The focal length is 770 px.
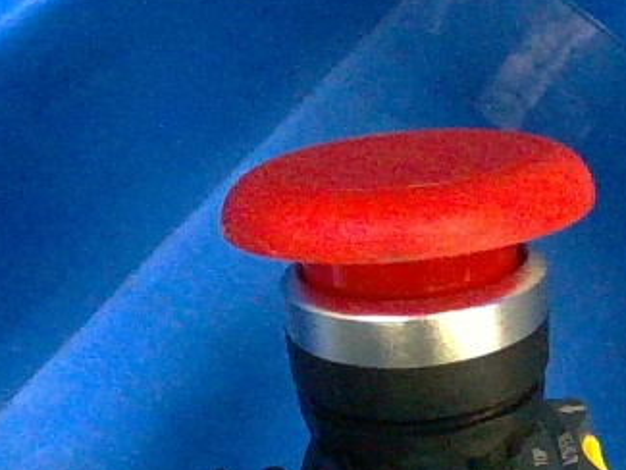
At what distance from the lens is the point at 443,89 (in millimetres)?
387

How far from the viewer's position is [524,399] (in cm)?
7.8

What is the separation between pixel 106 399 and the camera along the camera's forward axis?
0.857ft

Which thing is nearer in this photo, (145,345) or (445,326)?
(445,326)

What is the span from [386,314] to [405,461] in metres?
0.016

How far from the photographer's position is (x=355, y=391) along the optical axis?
7.4cm

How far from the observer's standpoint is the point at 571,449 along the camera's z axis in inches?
3.31

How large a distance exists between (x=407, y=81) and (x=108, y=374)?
8.08 inches

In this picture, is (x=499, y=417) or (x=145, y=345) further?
(x=145, y=345)

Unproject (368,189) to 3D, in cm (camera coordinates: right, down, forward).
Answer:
(0.5, -0.4, 6.9)

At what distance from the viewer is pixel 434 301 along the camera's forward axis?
2.84 inches

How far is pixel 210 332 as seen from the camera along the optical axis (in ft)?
0.920

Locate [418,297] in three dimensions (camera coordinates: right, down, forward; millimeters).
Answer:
(10, 6, 73)

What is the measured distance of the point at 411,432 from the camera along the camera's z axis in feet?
0.243

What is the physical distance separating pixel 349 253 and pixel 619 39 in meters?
0.425

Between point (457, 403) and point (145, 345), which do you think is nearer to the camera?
point (457, 403)

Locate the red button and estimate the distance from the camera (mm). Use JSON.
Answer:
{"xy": [407, 208], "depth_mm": 67}

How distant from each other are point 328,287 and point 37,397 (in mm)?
210
